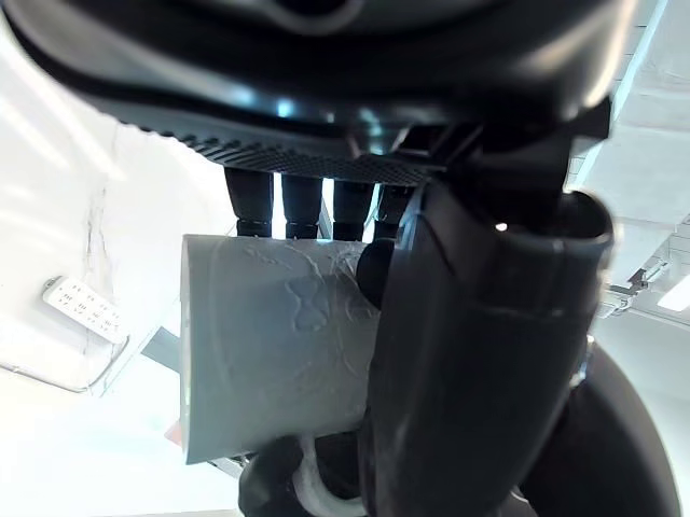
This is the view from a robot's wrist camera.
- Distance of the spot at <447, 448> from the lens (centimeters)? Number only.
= 6.1
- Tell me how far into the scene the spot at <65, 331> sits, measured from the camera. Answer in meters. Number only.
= 0.706
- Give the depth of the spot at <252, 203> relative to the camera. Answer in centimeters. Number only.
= 12.9
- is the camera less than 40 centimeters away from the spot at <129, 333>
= no
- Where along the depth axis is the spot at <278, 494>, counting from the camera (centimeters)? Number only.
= 9.6
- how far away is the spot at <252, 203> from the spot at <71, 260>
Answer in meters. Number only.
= 0.755
